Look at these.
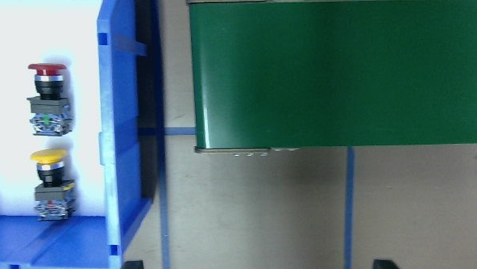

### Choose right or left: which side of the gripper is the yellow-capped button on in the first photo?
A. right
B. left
B.

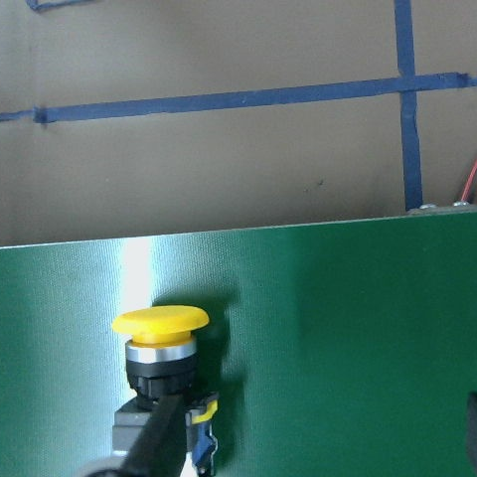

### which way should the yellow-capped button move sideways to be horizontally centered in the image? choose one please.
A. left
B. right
B.

